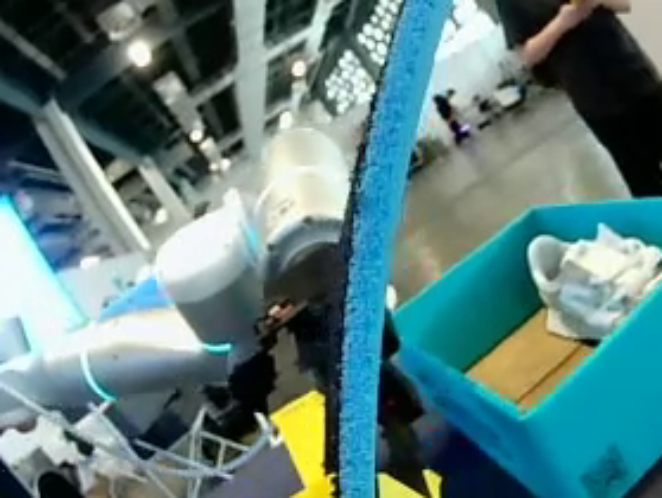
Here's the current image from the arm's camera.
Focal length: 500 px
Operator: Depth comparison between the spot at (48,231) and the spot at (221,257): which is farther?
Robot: spot at (48,231)
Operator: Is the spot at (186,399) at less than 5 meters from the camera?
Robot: Yep.
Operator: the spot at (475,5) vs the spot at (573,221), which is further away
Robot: spot at (475,5)
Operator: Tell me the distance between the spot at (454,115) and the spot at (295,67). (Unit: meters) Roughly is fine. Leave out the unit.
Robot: 2.5
